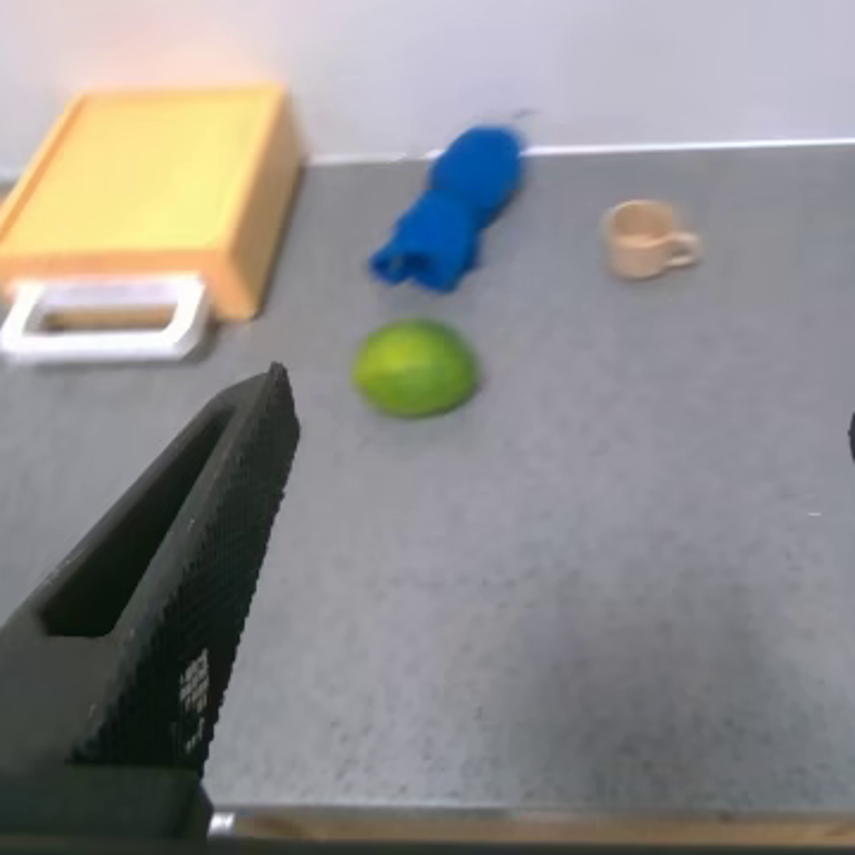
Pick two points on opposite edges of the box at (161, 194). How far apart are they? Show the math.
True span ≈ 20.8 cm
Opposite edges: (19, 182), (288, 206)
Span in pixels = √((288 − 19)² + (206 − 182)²) = 270 px
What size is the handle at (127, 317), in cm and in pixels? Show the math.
True span ≈ 15.3 cm
Opposite edges: (5, 322), (206, 315)
Span in pixels = √((206 − 5)² + (322 − 315)²) = 201 px
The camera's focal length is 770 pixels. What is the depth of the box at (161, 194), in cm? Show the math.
Depth = focal length × true span ÷ span in pixels = 770 × 20.8 ÷ 270 = 59.3 cm
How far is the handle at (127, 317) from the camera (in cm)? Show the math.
Depth = focal length × true span ÷ span in pixels = 770 × 15.3 ÷ 201 = 58.6 cm
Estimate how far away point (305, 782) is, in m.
0.415
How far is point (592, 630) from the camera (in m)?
0.452
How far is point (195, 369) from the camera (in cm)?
58.9
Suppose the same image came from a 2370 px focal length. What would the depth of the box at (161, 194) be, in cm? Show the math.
Depth = focal length × true span ÷ span in pixels = 2370 × 20.8 ÷ 270 = 182.6 cm
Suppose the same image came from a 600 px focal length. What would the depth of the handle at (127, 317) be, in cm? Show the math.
Depth = focal length × true span ÷ span in pixels = 600 × 15.3 ÷ 201 = 45.7 cm
